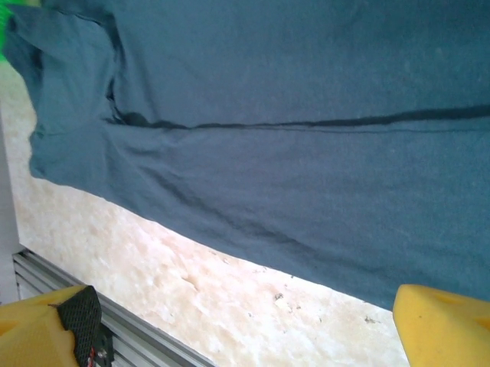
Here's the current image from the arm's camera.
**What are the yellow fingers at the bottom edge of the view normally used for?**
They are used to grip and pick up objects.

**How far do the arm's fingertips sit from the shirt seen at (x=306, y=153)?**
142 mm

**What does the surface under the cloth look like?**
Pale, mottled cream surface

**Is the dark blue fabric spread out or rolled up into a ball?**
Spread out

